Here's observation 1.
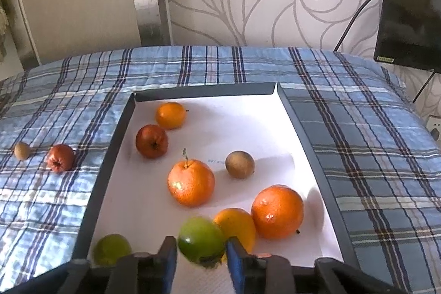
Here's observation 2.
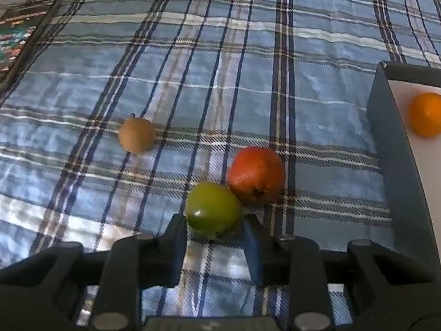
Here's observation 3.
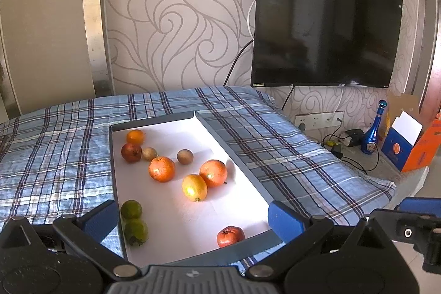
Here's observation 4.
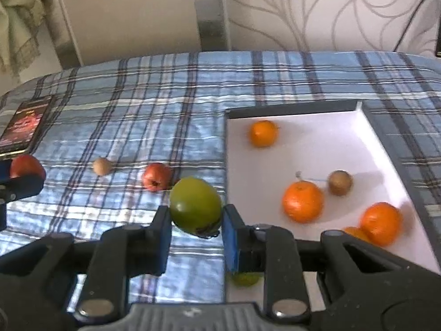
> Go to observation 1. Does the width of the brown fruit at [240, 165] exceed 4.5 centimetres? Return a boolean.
False
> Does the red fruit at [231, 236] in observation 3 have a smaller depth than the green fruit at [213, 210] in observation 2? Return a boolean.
False
